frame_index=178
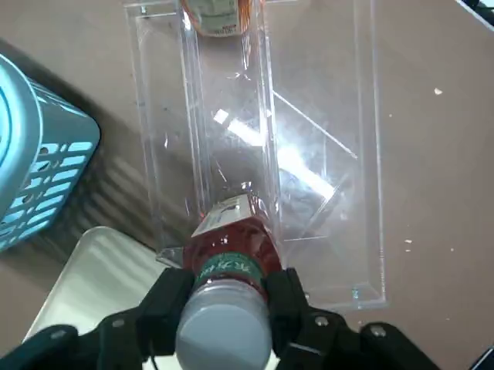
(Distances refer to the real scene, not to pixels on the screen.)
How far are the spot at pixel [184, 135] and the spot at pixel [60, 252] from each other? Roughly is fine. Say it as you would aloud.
twenty-three centimetres

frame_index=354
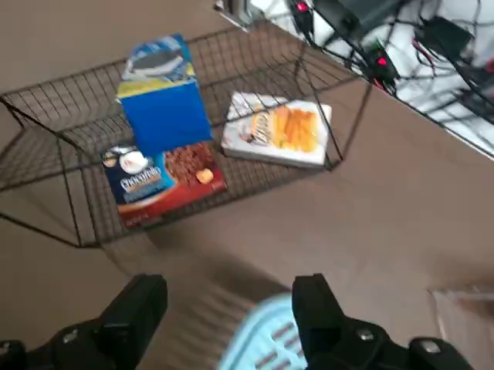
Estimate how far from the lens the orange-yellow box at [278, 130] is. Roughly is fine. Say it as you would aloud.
forty-six centimetres

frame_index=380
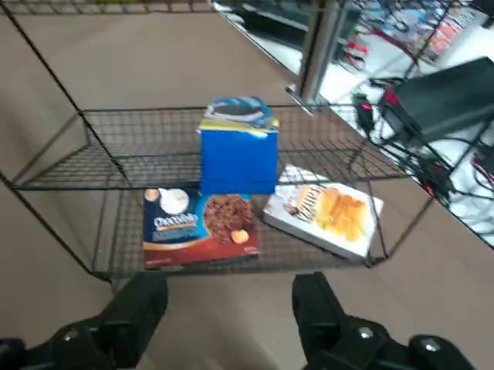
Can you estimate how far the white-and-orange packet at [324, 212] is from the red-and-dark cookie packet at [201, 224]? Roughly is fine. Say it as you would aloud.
eighteen centimetres

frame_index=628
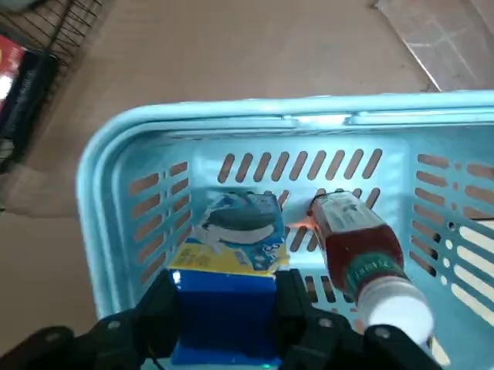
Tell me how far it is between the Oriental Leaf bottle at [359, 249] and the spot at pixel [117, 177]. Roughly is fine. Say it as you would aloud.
nineteen centimetres

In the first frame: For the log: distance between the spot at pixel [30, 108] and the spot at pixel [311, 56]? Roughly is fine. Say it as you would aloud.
thirty centimetres

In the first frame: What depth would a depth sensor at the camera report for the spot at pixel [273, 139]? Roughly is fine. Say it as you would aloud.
thirty-eight centimetres

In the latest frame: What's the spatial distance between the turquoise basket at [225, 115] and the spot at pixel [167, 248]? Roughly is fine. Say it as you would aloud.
seventeen centimetres

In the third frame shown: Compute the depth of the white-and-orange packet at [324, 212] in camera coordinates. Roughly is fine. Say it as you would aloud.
forty-five centimetres

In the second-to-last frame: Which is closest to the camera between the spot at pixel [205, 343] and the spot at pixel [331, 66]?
the spot at pixel [205, 343]

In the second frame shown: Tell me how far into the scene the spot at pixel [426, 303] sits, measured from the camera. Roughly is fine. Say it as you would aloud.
forty-six centimetres

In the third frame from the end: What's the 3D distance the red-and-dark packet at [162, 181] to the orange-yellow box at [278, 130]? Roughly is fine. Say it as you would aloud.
nineteen centimetres

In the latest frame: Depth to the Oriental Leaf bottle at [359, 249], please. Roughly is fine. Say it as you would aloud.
twenty-three centimetres

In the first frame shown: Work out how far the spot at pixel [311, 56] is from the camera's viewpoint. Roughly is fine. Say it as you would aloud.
thirty-seven centimetres

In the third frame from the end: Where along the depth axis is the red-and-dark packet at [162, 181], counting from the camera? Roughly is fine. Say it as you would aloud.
forty-three centimetres

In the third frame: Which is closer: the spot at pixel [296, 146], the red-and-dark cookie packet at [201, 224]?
the red-and-dark cookie packet at [201, 224]

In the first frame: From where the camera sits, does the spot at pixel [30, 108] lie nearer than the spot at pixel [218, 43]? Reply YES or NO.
YES

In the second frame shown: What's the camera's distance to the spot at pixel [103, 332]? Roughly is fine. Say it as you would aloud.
ten centimetres

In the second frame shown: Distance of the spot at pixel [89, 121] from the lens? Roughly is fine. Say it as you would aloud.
fifty-one centimetres

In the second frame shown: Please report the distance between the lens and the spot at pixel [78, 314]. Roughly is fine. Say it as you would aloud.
forty-five centimetres

